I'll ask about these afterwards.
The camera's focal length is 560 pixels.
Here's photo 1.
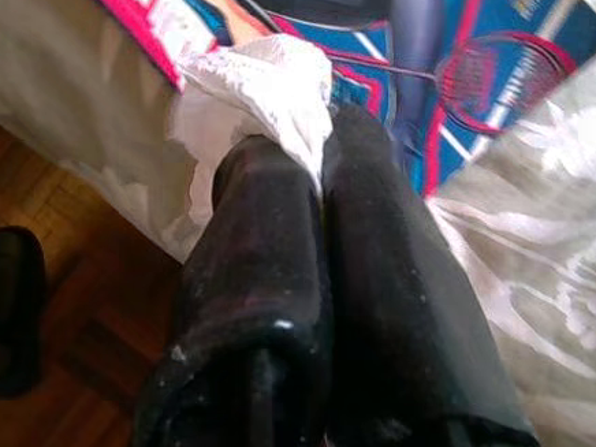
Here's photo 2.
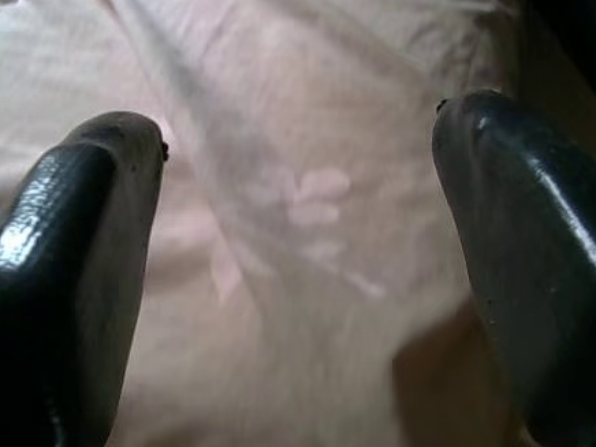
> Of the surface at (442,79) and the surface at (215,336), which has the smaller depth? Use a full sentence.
Weighing the surface at (442,79) against the surface at (215,336) for camera distance, the nearer is the surface at (215,336).
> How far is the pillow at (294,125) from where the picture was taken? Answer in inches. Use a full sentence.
The camera's distance to the pillow at (294,125) comes out to 9.9 inches.
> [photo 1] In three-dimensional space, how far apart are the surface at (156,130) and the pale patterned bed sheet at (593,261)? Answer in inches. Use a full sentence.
Measured point to point, the surface at (156,130) and the pale patterned bed sheet at (593,261) are 8.2 inches apart.
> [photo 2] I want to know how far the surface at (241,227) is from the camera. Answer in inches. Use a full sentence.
The depth of the surface at (241,227) is 8.5 inches.
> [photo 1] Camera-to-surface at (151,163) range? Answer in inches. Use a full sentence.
Along the camera's viewing axis, the surface at (151,163) is 10.0 inches out.
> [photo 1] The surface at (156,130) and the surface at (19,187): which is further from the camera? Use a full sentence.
Seen from the camera, of the surface at (156,130) and the surface at (19,187) the further one is the surface at (19,187).
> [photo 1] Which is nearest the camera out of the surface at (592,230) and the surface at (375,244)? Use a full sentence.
Between the surface at (592,230) and the surface at (375,244), the one more in the foreground is the surface at (375,244).
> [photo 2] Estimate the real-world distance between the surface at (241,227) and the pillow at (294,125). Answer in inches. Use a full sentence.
From the surface at (241,227) to the pillow at (294,125) it is 2.4 inches.
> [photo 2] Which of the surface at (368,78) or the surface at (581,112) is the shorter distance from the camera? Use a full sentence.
From the camera's viewpoint, the closer of the surface at (368,78) and the surface at (581,112) is the surface at (368,78).
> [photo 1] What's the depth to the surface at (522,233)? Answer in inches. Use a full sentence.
The surface at (522,233) lies at roughly 9.8 inches from the camera.
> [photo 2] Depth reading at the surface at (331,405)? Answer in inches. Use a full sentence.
Seen from the camera, the surface at (331,405) lies at a depth of 6.8 inches.
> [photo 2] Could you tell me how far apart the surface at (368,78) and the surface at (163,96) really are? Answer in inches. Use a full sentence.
The distance separating the surface at (368,78) and the surface at (163,96) is roughly 4.1 inches.
